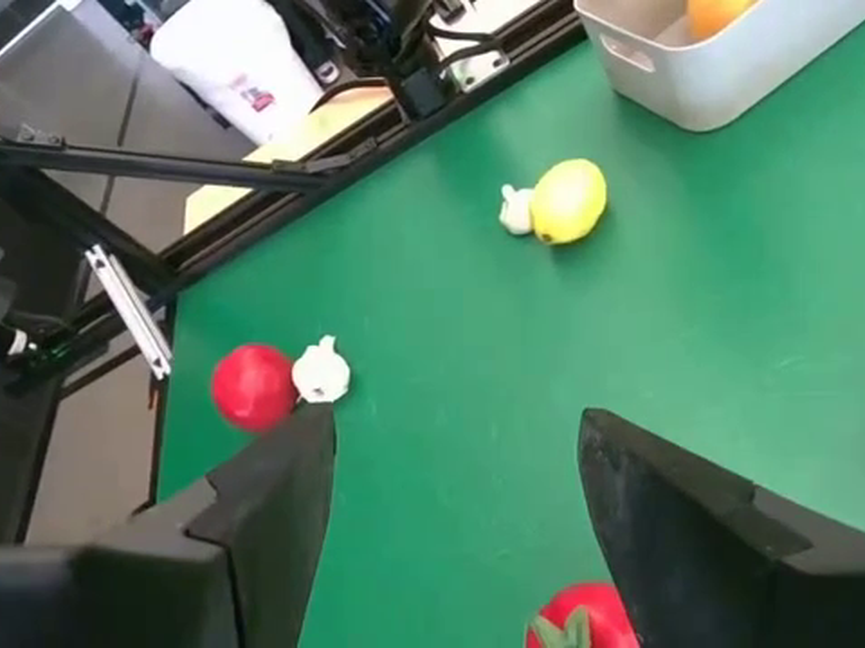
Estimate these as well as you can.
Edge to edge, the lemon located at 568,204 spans 2.1 inches.
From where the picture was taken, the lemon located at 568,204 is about 15.8 inches away.
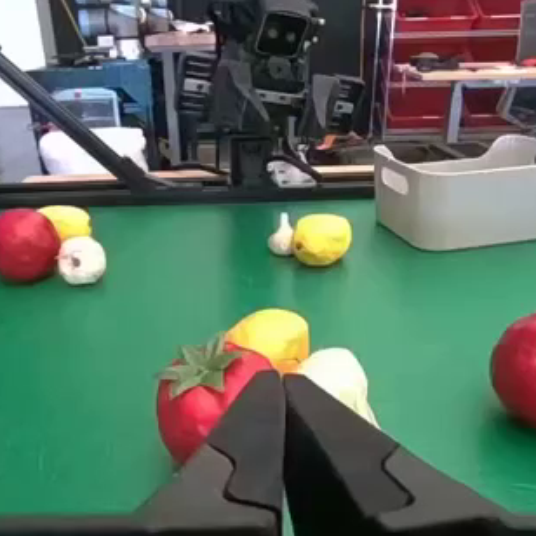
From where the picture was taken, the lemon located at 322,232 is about 20.6 inches away.
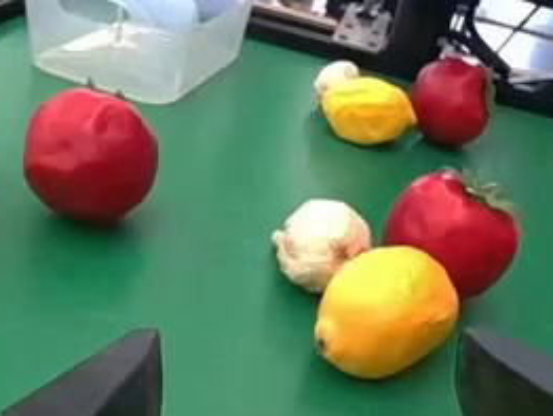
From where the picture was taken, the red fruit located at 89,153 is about 13.0 inches away.
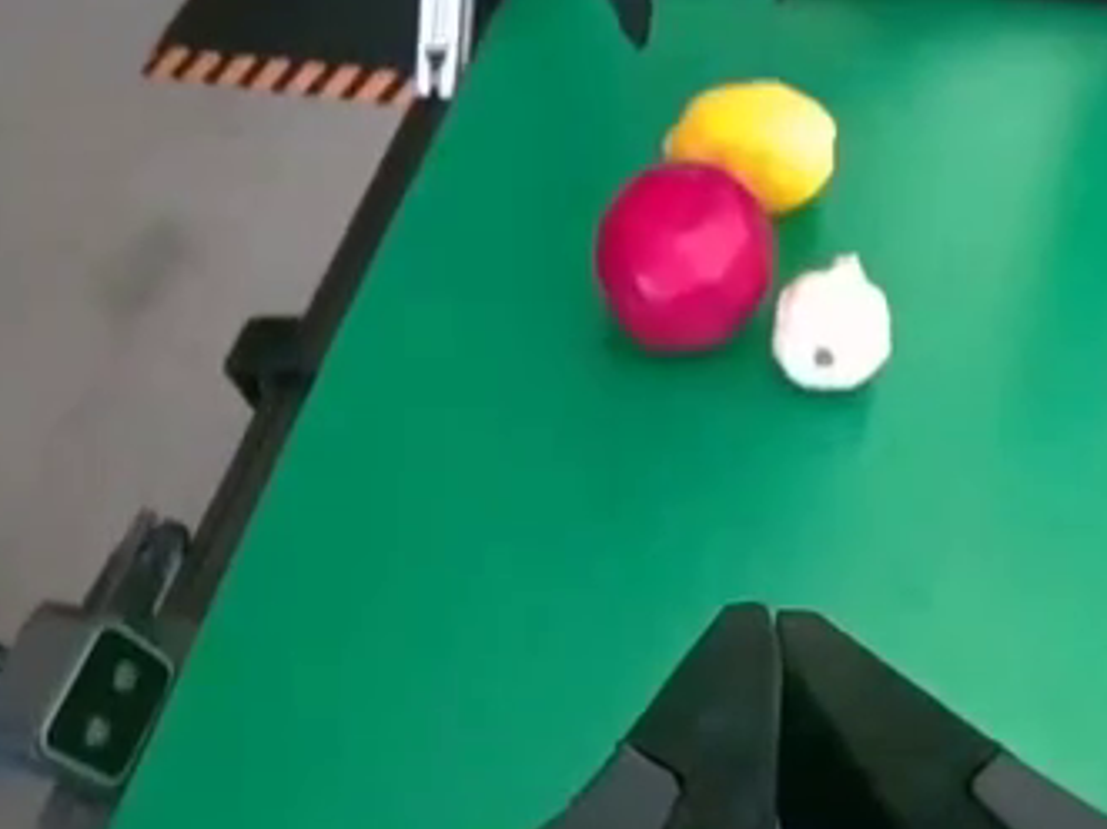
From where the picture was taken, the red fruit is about 15.0 inches away.
